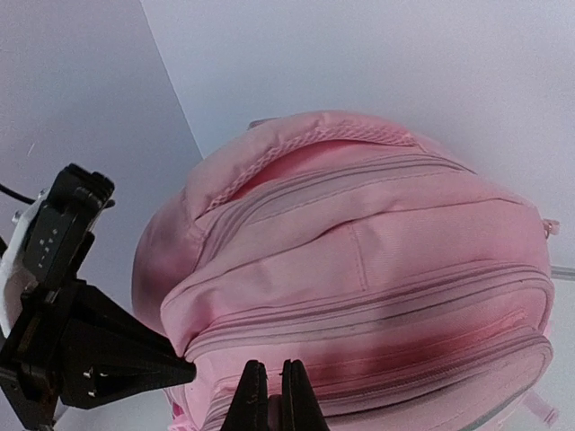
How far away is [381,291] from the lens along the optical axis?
12.0cm

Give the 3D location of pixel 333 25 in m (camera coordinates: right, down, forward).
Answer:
(0.087, -0.314, 0.439)

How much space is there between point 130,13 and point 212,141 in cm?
39.6

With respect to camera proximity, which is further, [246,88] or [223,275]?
[246,88]

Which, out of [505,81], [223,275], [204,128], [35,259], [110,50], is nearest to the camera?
[35,259]

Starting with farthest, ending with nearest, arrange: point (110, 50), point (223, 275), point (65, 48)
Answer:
point (110, 50), point (65, 48), point (223, 275)

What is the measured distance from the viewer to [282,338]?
5.10 inches

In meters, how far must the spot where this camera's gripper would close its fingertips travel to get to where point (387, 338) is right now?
0.048

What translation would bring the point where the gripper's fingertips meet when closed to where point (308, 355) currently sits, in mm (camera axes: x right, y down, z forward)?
(10, 8, 30)

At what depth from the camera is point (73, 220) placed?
98mm

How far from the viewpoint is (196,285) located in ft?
0.469

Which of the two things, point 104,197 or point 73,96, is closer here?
point 104,197

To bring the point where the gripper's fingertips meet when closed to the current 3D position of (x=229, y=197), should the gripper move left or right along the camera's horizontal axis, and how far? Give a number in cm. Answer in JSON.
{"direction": "left", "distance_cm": 3.1}

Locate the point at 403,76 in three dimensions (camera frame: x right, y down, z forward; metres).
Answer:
(0.197, -0.224, 0.437)

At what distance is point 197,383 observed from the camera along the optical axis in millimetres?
154

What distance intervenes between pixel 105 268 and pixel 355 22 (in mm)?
701

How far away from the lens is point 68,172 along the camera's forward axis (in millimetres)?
101

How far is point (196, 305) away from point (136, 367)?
5.5cm

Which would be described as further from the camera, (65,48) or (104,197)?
(65,48)

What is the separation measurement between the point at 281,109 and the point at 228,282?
1.730ft

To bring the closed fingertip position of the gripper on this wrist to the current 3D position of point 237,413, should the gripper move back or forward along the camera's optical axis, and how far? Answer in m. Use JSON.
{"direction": "back", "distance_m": 0.031}

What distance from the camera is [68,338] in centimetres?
11.9

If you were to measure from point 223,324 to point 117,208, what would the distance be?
1.985 ft

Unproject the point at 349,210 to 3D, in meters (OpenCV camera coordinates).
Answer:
(0.029, -0.002, 0.127)

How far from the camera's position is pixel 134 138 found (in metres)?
0.653

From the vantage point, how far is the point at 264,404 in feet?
0.220
